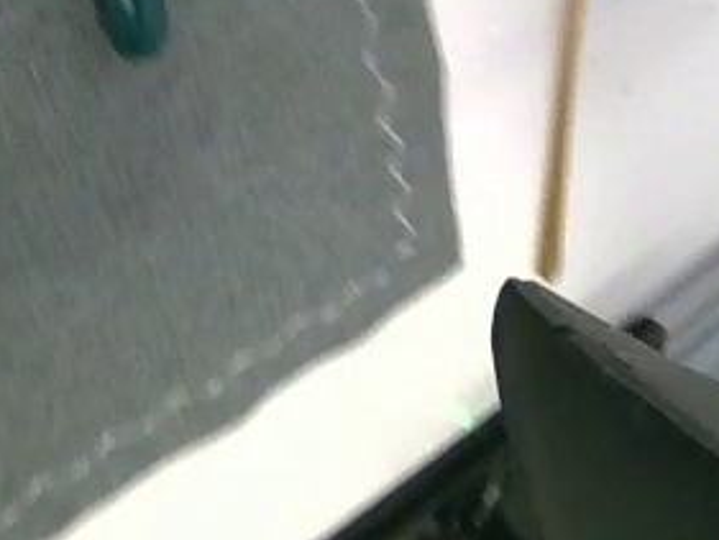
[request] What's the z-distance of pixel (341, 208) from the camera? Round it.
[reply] Its depth is about 31cm.
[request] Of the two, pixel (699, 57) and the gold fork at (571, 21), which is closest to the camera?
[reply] Pretty sure it's the gold fork at (571, 21).
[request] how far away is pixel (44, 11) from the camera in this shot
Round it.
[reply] It's about 21cm away.
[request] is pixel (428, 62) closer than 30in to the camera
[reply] yep
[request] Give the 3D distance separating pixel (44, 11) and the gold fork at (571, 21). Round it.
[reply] I get 19cm.
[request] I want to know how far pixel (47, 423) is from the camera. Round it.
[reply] I'd say 27cm.
